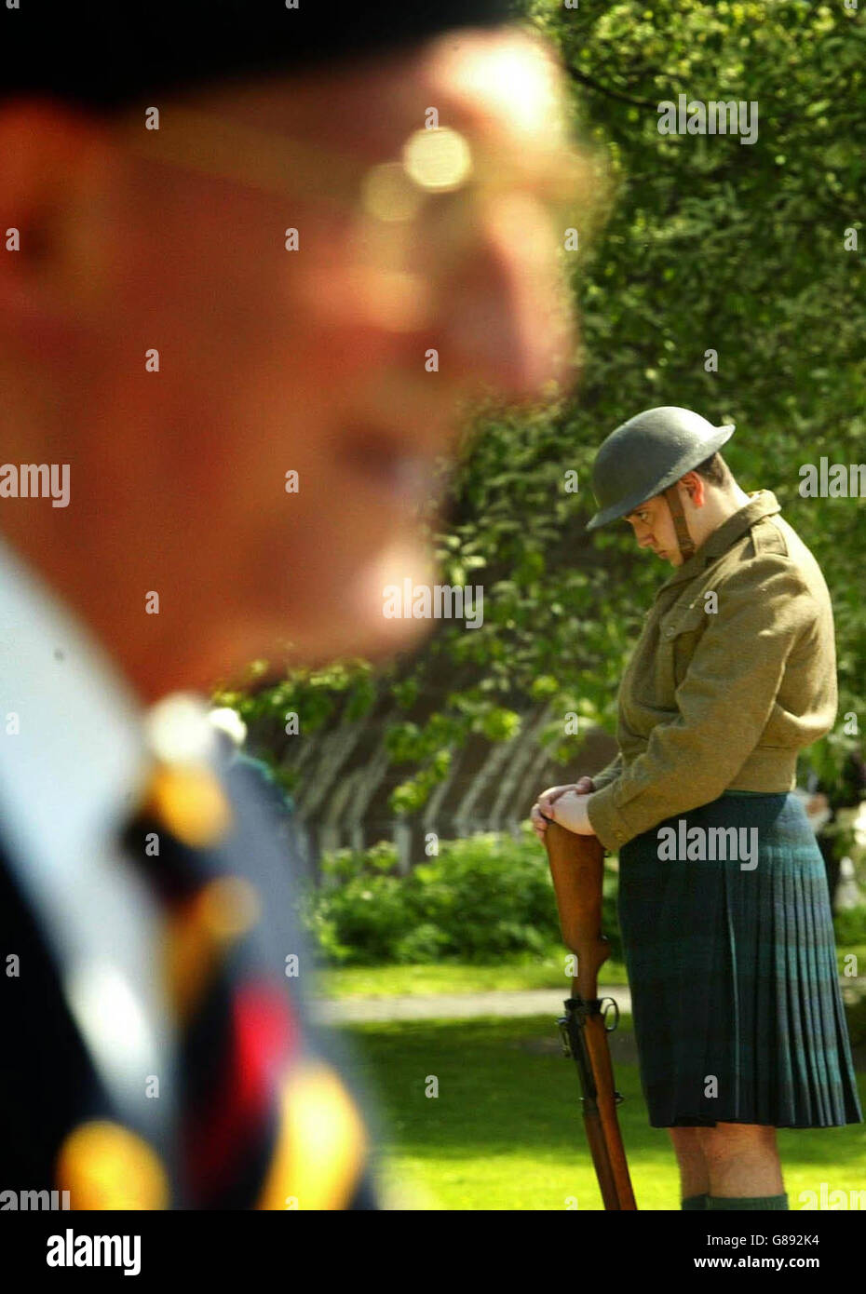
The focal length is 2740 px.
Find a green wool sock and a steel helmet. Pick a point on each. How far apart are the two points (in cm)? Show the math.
Green wool sock: pixel (747, 1203), depth: about 480.8 cm
Steel helmet: pixel (650, 458), depth: about 494.5 cm
Gap in the image plane: about 132.6 cm
Depth gap = 494.5 - 480.8 = 13.7 cm
Straight-line distance = sqrt(gap in the image plane^2 + depth gap^2) = sqrt(132.6^2 + 13.7^2) = 133.3 cm
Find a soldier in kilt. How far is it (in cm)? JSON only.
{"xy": [720, 815], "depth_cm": 486.5}
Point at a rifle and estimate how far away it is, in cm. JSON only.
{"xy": [587, 1004], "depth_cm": 481.1}
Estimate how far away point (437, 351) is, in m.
2.378
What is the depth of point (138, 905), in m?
2.415
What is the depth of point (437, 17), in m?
2.442
